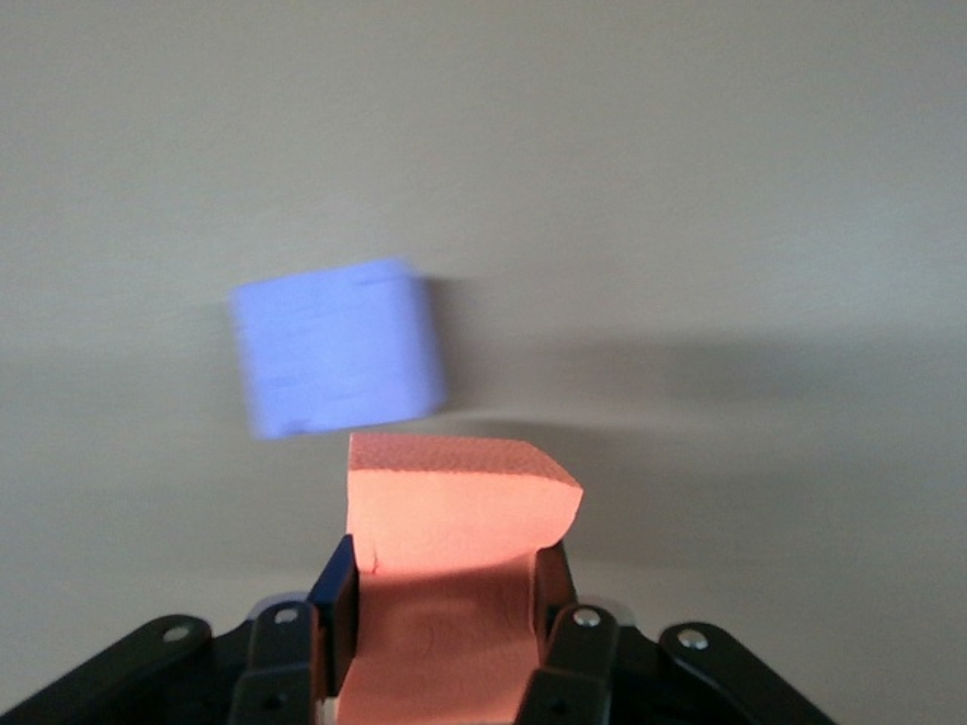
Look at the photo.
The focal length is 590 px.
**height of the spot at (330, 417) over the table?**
5.9 centimetres

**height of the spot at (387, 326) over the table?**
5.8 centimetres

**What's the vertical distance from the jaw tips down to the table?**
11.2 centimetres

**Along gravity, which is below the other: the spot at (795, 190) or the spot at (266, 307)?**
the spot at (795, 190)

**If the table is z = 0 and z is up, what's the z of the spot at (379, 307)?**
5.9 centimetres

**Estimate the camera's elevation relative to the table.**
27.1 centimetres

